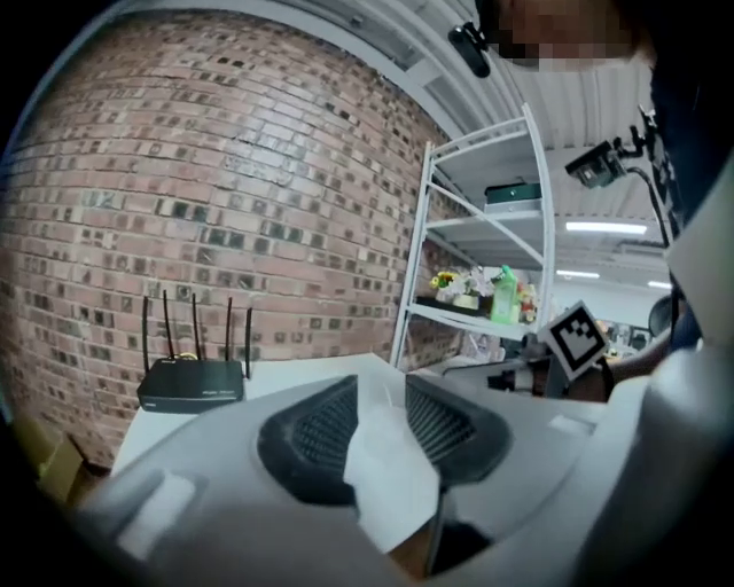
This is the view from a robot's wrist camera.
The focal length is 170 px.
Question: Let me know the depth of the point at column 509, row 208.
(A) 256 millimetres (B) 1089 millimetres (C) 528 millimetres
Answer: C

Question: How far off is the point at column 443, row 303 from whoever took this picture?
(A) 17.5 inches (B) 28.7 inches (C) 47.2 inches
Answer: B

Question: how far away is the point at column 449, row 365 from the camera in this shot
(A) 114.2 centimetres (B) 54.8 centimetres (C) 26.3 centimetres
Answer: A

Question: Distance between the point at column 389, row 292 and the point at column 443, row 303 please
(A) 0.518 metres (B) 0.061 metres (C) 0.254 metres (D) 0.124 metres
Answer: C

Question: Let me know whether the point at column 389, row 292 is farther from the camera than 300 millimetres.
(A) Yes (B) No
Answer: A

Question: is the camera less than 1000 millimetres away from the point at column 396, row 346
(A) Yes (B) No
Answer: A

